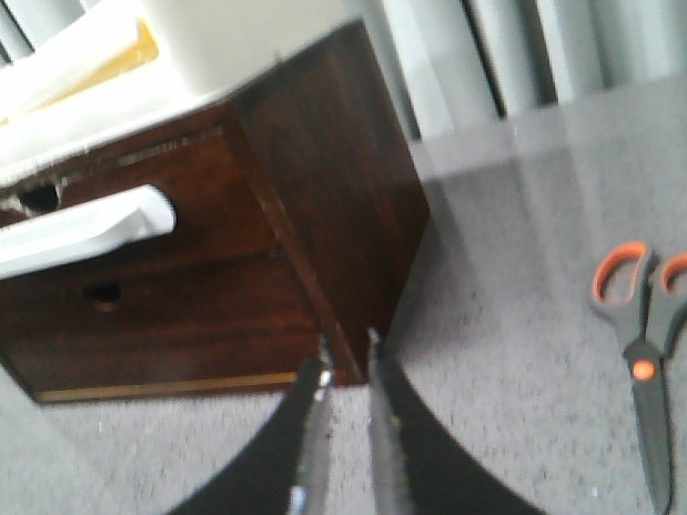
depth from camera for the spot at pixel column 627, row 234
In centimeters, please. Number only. 40.4
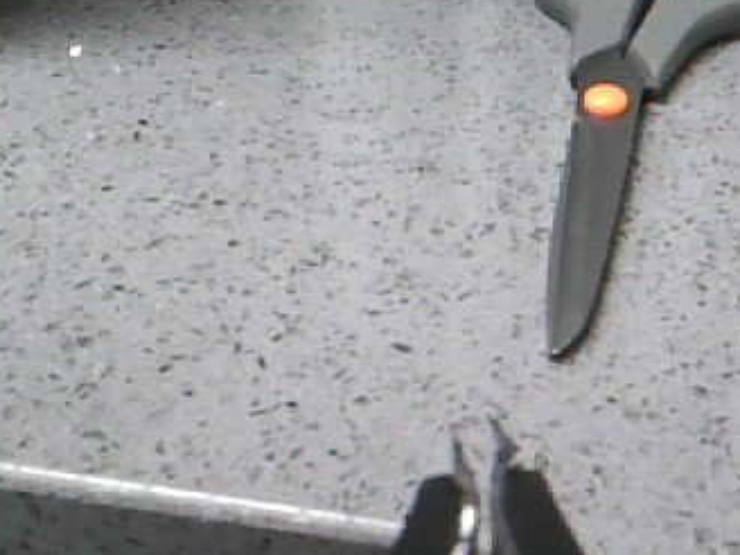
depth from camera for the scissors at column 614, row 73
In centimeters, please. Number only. 26.4
